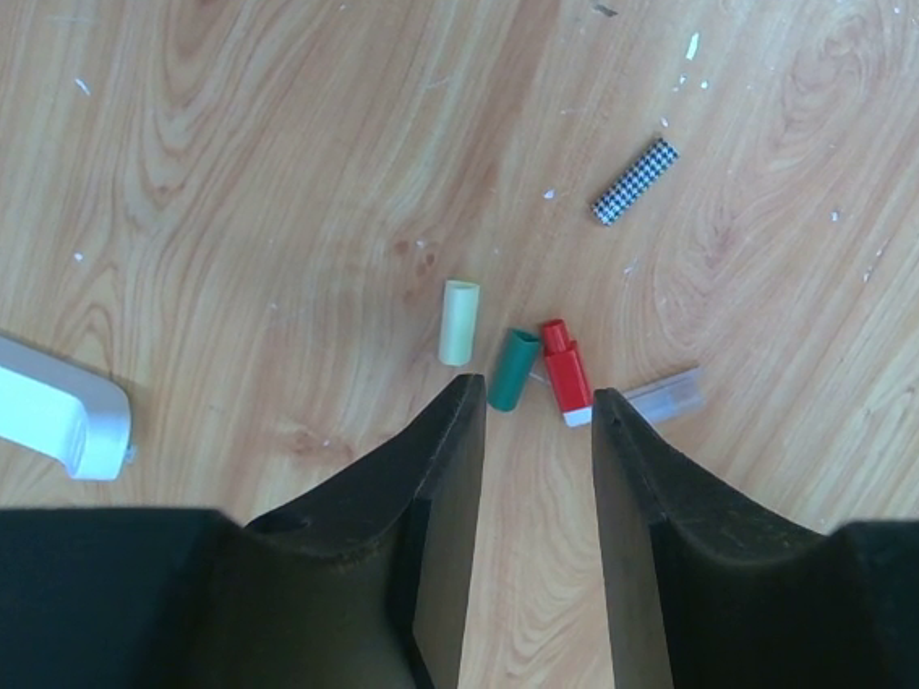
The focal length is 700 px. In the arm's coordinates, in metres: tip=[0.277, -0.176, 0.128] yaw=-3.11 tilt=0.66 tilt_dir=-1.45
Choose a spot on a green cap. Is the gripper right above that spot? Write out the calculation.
Green cap: pixel (522, 344)
Spot straight below the gripper: (560, 289)
Error right in the image ~ -0.013 m
Error up in the image ~ -0.020 m
Image right, in the arm's axes = (cos(yaw), sin(yaw)) = (cos(-3.11), sin(-3.11)) = (-1.000, -0.032)
Image up, in the arm's axes = (-sin(yaw), cos(yaw)) = (0.032, -1.000)
Move = error right * image right + error up * image up = -0.013 * (-1.000, -0.032) + (-0.020) * (0.032, -1.000) = (0.012, 0.020) m
Target = tip + move = (0.277, -0.176) + (0.012, 0.020) = (0.289, -0.156) m
Length of the move = sqrt(0.012**2 + 0.020**2) = 0.023 m
Lined up (within 0.02 m)? 0.023 >= 0.02, so no
